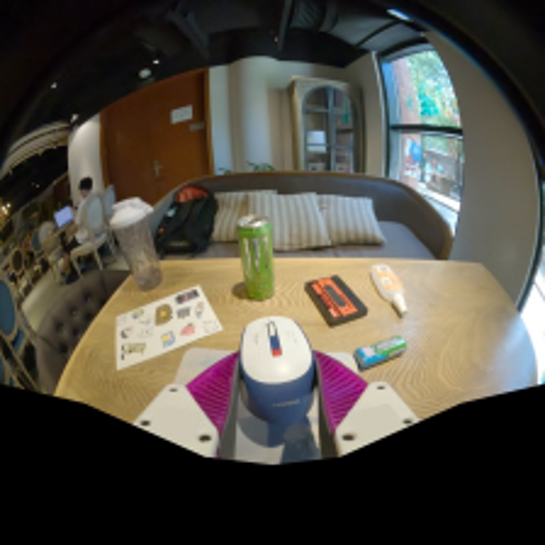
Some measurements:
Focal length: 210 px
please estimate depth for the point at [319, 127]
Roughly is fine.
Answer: Somewhere near 207 cm.
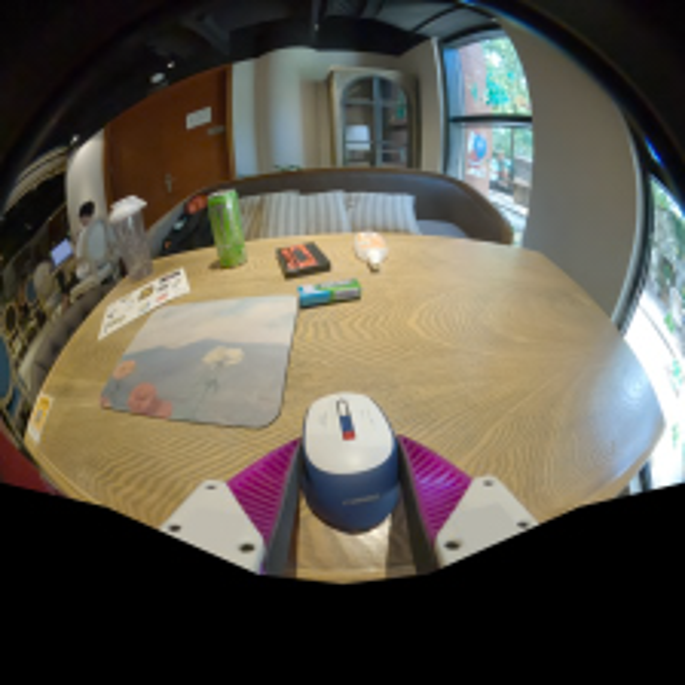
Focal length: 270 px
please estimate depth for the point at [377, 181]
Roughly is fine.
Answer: Somewhere near 129 cm.
